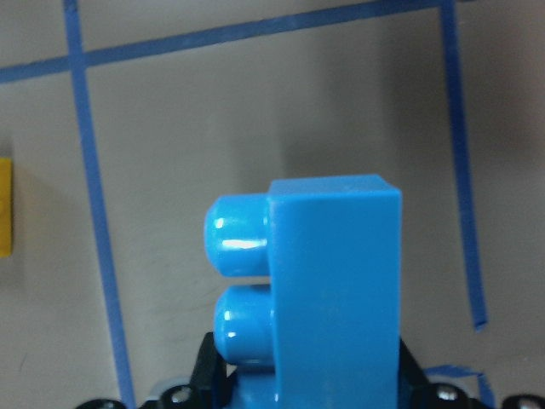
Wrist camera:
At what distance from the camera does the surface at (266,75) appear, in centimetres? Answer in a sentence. From the viewpoint of this photo, the surface at (266,75) is 24.2 cm away.
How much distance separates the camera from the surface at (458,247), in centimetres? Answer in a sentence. The surface at (458,247) is at a depth of 24.7 cm.
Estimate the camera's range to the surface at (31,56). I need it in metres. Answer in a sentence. The distance from the camera to the surface at (31,56) is 0.244 m.
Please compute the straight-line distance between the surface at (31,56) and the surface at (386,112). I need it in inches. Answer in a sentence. The actual distance between the surface at (31,56) and the surface at (386,112) is close to 8.7 in.
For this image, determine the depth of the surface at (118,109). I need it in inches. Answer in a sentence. Seen from the camera, the surface at (118,109) lies at a depth of 9.7 in.
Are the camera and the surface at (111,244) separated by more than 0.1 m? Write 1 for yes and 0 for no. 1
